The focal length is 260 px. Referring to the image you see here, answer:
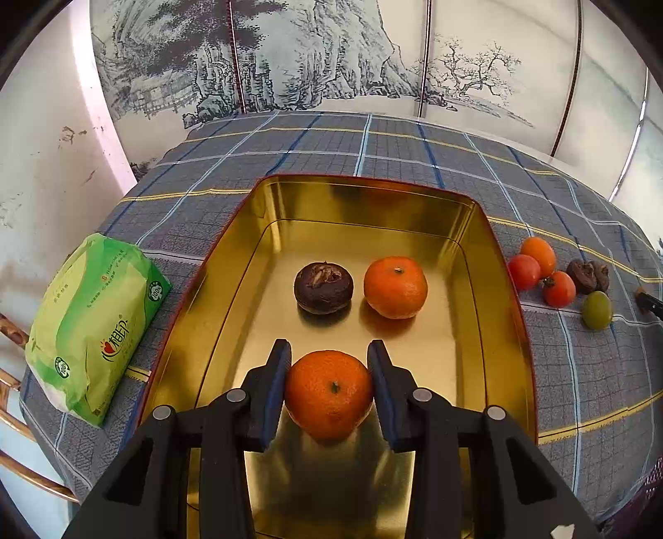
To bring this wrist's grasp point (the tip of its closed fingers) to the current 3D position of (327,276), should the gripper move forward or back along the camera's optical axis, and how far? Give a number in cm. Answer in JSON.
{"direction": "forward", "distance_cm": 2.7}

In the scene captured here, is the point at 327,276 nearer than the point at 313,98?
Yes

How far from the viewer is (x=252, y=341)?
0.157 metres

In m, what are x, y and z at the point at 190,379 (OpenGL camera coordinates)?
(-0.078, -0.054, -0.121)

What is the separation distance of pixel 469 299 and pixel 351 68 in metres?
0.641

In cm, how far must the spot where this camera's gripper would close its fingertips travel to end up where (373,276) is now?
5.0

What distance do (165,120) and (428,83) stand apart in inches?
30.34

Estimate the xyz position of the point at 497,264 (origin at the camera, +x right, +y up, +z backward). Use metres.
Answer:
(0.107, 0.012, -0.138)

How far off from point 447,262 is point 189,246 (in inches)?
9.04

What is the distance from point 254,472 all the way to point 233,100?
30.54 inches

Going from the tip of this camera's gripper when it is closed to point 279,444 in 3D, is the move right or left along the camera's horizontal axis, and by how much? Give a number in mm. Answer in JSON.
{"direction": "left", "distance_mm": 28}

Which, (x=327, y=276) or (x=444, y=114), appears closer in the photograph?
(x=327, y=276)

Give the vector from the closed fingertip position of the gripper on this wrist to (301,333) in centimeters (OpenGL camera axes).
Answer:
(-1.8, 0.2, -3.1)

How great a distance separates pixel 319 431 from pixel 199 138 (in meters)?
0.551

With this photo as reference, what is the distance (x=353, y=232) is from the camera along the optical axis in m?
0.216

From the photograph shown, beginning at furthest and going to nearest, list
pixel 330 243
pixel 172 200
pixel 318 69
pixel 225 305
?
pixel 318 69 > pixel 172 200 > pixel 330 243 > pixel 225 305

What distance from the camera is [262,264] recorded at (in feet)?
0.642

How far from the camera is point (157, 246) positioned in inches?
8.41

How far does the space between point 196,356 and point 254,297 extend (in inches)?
2.50

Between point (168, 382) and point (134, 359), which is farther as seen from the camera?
point (134, 359)

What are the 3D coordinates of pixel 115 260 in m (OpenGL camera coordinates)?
(-0.153, 0.016, -0.134)

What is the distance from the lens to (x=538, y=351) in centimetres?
14.2

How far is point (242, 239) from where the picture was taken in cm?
17.1

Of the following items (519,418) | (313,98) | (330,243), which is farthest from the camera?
(313,98)

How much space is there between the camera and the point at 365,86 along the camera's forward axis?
52.3 cm

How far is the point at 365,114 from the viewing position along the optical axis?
460 millimetres

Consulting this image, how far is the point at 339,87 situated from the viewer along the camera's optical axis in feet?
1.733
